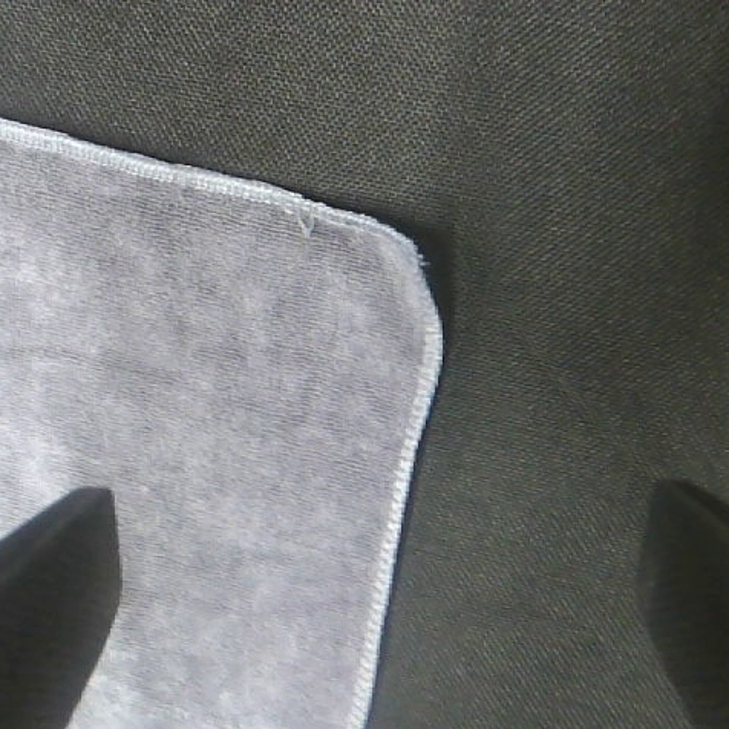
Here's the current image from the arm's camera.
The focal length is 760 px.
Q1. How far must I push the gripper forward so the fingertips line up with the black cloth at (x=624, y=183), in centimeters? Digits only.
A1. 12.7

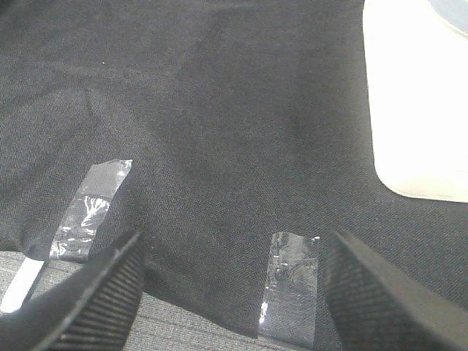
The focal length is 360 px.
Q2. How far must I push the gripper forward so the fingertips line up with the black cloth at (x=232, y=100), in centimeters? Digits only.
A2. 33.7

